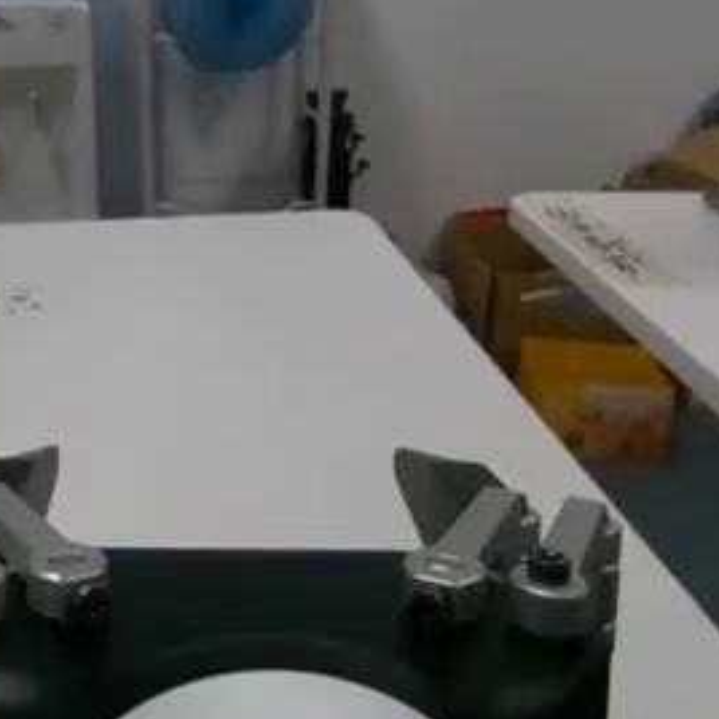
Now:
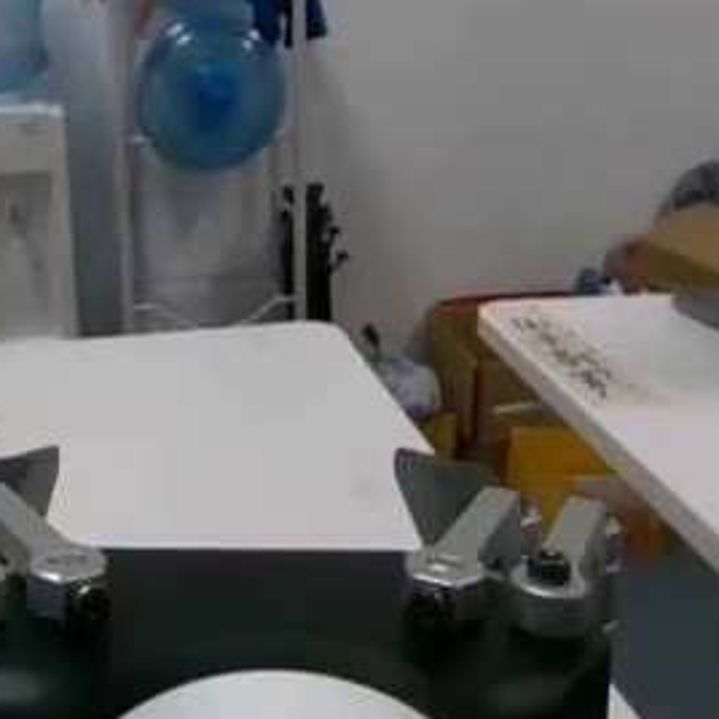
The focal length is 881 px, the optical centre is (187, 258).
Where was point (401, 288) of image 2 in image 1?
[419, 198]
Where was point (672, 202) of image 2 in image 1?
[697, 122]
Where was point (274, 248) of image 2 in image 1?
[297, 153]
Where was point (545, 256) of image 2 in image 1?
[564, 173]
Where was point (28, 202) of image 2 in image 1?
[52, 97]
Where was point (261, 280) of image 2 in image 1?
[282, 185]
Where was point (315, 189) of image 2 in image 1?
[339, 95]
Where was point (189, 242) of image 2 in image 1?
[211, 144]
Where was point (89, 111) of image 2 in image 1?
[115, 10]
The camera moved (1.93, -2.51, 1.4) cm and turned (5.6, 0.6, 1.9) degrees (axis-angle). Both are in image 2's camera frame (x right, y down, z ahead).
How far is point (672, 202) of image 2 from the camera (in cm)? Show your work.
Match in image 1: (697, 122)
Lens distortion: small
Corrected for the turn = (697, 122) rotated by (-5.6, -0.6, -1.9) degrees = (676, 193)
Parallax in y = 193 - 202 = -9 px, too small to triangulate
Depth ≈ 212.9 cm
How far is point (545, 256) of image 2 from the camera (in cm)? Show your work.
Match in image 1: (564, 173)
Lens distortion: small
Corrected for the turn = (564, 173) rotated by (-5.6, -0.6, -1.9) degrees = (550, 247)
Parallax in y = 247 - 256 = -9 px, too small to triangulate
Depth ≈ 215.3 cm
